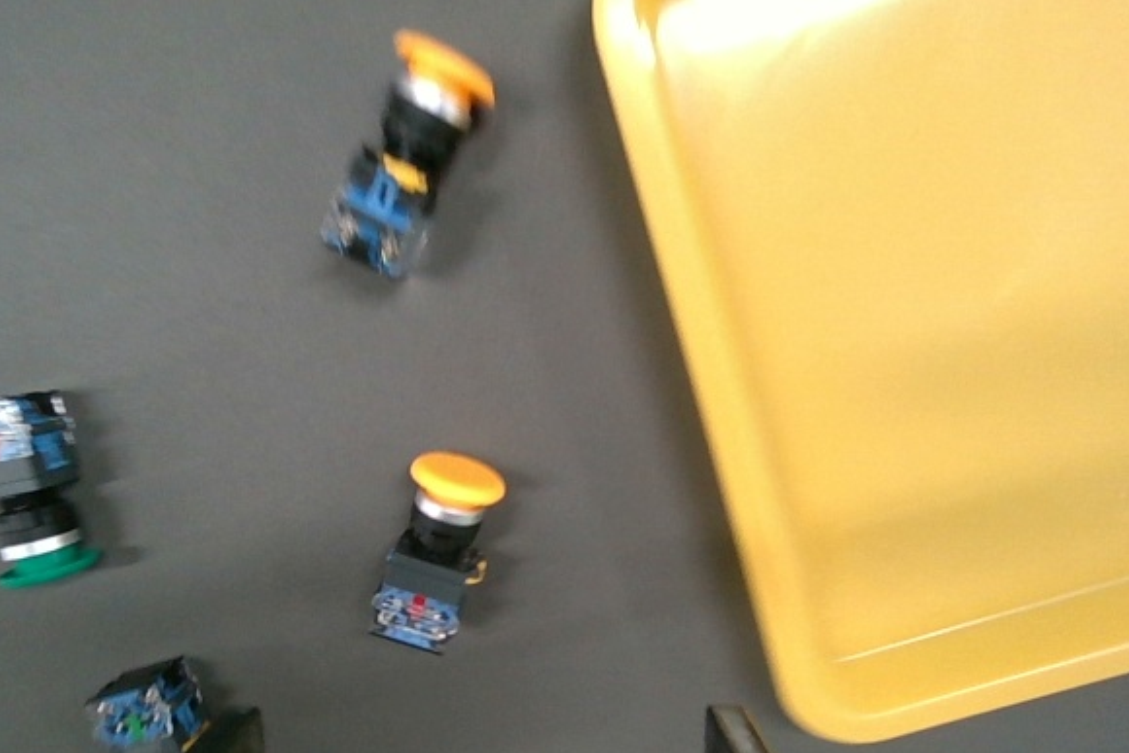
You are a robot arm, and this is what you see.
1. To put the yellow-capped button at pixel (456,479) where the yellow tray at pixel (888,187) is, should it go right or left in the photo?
Right.
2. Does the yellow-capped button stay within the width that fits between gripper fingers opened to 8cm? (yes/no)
Yes.
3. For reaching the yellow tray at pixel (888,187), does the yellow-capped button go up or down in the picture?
Up.
